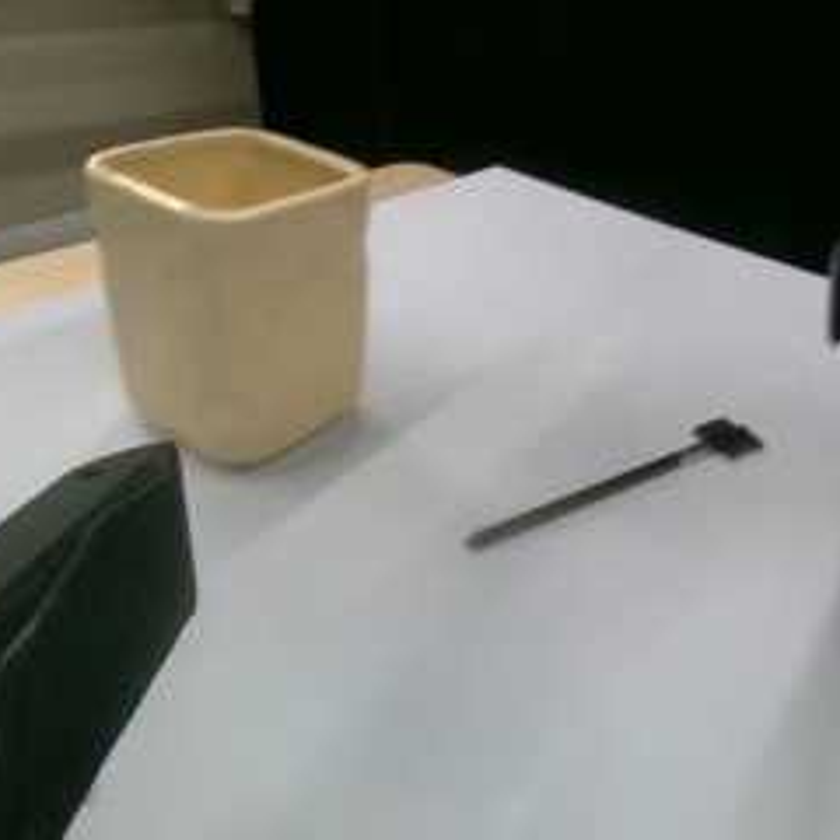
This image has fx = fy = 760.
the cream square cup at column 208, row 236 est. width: 9.8 cm
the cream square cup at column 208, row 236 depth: 24.6 cm
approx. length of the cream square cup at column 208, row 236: 13.9 cm
